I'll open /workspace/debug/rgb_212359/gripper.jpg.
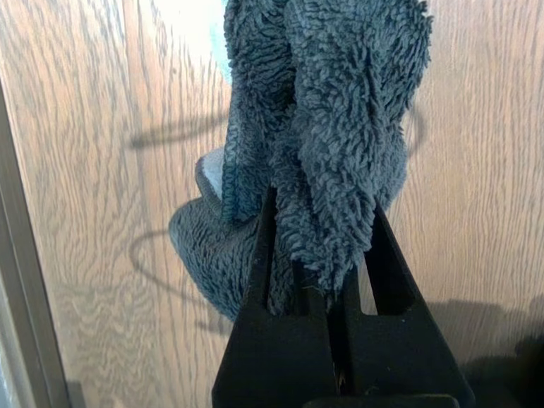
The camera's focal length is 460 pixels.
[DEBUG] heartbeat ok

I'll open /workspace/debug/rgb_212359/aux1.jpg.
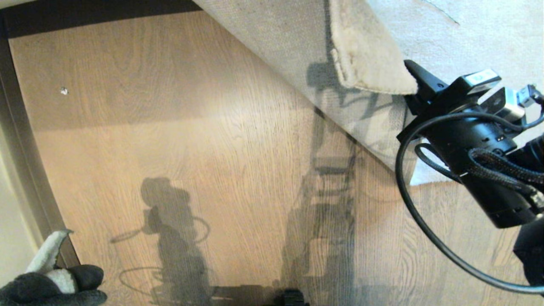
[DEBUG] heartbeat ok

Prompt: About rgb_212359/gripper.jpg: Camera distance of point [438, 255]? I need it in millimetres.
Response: 470

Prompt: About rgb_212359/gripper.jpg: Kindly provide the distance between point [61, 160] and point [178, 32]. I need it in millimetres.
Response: 167

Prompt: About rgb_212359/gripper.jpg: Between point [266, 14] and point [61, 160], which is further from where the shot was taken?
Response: point [61, 160]

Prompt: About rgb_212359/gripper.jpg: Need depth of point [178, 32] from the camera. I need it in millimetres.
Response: 385

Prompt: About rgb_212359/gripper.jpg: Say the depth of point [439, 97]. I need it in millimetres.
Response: 402

